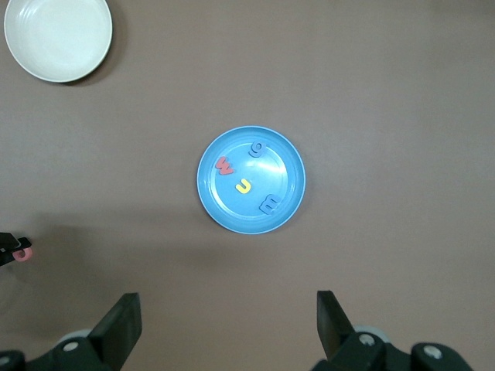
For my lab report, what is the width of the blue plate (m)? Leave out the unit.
0.196
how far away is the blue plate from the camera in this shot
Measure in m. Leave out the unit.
0.562
